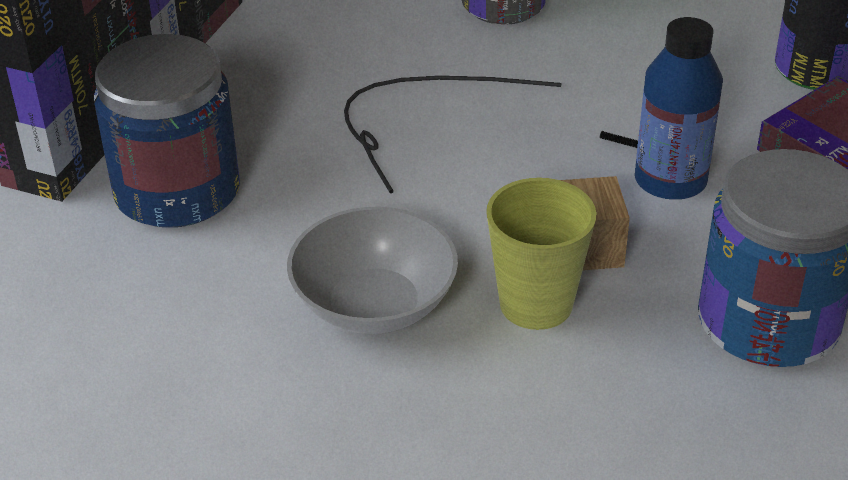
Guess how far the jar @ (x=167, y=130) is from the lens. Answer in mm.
922 millimeters

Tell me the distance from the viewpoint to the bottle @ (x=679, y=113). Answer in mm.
951 millimeters

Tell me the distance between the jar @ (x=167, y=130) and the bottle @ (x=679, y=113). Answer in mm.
335 millimeters

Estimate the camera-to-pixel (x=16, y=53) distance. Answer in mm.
926 millimeters

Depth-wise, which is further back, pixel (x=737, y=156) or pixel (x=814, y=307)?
pixel (x=737, y=156)

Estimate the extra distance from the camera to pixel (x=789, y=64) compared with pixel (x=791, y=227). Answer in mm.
280 millimeters

